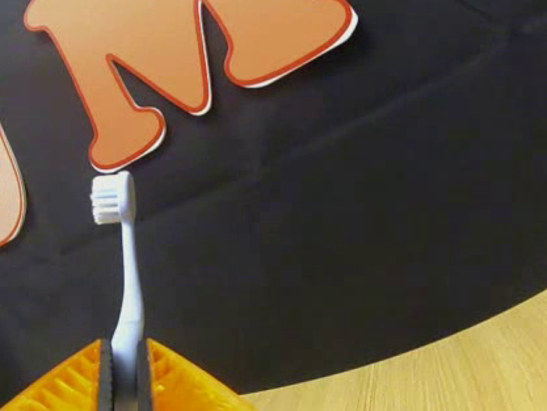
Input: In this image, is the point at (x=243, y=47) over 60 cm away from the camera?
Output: no
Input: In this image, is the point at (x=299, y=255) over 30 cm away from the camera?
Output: yes
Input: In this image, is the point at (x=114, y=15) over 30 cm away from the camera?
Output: yes
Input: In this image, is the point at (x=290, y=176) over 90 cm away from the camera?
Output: no
